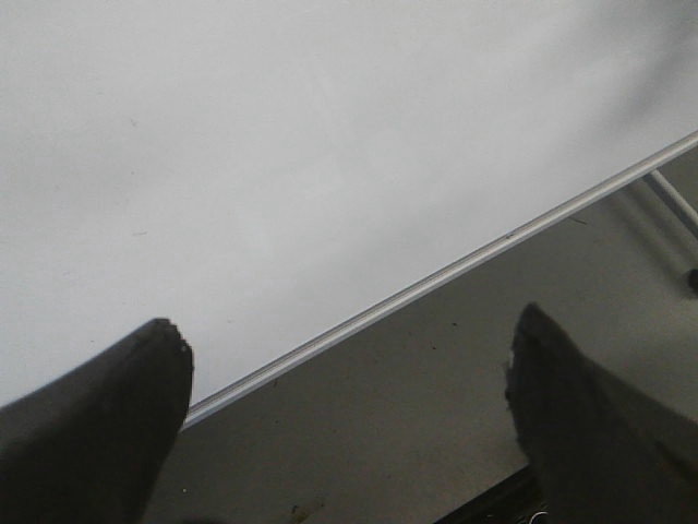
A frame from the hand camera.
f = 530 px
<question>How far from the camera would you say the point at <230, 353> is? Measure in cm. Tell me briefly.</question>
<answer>Roughly 41.1 centimeters.</answer>
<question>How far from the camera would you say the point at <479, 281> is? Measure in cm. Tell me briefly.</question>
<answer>Roughly 116.9 centimeters.</answer>
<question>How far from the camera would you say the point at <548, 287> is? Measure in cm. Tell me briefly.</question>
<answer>Roughly 116.0 centimeters.</answer>
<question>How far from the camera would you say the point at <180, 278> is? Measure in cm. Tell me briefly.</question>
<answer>Roughly 35.9 centimeters.</answer>
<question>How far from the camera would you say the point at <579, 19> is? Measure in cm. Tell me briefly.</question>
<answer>Roughly 38.8 centimeters.</answer>
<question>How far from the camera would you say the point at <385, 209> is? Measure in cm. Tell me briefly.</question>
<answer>Roughly 40.3 centimeters.</answer>
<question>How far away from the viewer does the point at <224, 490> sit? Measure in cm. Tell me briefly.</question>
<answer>Depth: 101.6 centimeters.</answer>
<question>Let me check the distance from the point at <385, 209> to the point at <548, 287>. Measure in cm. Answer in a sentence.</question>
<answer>It comes to 86.6 centimeters.</answer>
